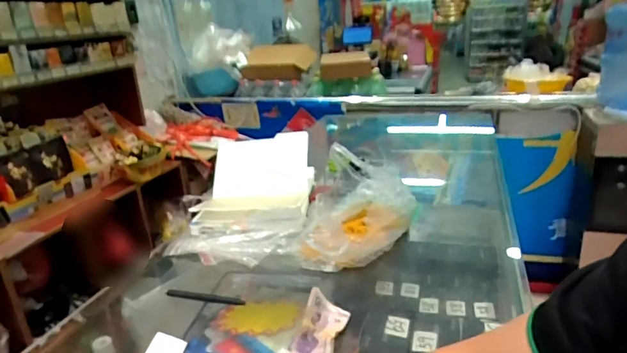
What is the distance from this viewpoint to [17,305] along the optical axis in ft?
4.37

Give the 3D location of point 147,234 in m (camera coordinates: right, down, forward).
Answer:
(-0.687, 0.240, 1.850)

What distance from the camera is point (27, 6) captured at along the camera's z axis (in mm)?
1484

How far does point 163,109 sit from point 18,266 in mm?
1361

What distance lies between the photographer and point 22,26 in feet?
4.87

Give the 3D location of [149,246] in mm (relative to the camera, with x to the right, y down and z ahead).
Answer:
(-675, 288, 1839)

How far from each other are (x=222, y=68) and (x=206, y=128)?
0.57 metres

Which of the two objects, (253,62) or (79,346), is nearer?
(79,346)

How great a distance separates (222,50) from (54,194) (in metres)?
1.56

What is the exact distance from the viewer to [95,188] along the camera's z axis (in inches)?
67.85

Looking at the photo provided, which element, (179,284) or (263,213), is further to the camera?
(179,284)

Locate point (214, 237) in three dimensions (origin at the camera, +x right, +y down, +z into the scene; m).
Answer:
(-0.183, 0.113, 0.827)

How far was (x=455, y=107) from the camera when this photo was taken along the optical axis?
1.98 meters

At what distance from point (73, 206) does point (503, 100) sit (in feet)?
5.66

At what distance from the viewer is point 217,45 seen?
281.9 cm

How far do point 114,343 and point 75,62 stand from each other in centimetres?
103.9

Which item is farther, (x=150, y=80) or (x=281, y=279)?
(x=150, y=80)

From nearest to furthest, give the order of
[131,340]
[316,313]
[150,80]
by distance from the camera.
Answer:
[316,313] → [131,340] → [150,80]

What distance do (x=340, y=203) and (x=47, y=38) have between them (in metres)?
1.39

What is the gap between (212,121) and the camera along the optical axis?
249.8cm

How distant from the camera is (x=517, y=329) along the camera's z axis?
0.964 feet

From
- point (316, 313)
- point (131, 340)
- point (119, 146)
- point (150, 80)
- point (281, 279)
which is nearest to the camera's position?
point (316, 313)

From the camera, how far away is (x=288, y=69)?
2858 millimetres
